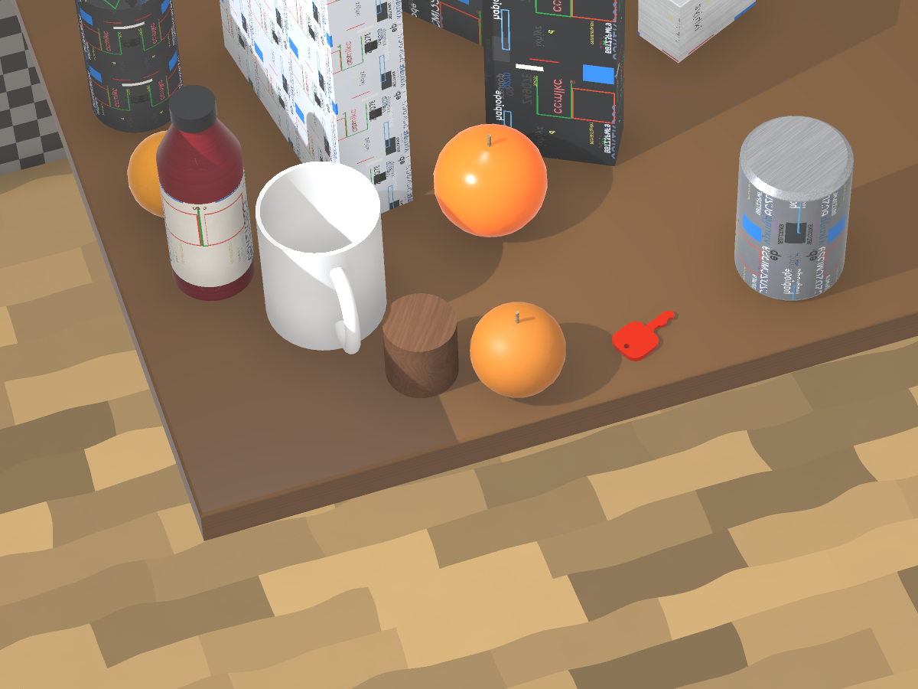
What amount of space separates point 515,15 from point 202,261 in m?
0.264

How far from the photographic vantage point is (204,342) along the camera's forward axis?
234.5cm

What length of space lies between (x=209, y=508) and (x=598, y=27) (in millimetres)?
409

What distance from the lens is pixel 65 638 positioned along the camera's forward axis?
327.6 centimetres

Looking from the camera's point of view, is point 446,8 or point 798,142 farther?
point 446,8

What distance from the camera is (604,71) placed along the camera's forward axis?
7.732 feet

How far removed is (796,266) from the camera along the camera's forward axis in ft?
7.611

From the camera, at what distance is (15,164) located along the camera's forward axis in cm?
362.9

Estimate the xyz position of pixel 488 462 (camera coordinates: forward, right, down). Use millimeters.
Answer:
(3389, 28, 113)

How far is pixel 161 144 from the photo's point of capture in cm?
228.5

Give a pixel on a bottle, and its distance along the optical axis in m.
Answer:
(204, 199), 2.285 m

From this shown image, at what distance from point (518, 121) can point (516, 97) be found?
2.4 cm

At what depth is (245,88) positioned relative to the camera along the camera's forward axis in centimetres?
248.6

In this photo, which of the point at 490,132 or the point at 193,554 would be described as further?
the point at 193,554

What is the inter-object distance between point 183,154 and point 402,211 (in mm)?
203

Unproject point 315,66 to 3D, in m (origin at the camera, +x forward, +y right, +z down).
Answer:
(2.312, -0.094, -0.182)

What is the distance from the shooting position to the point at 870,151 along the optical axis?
243.3 cm

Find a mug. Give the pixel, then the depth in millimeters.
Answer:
(327,282), 2282 millimeters

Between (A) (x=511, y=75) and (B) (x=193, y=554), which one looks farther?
(B) (x=193, y=554)
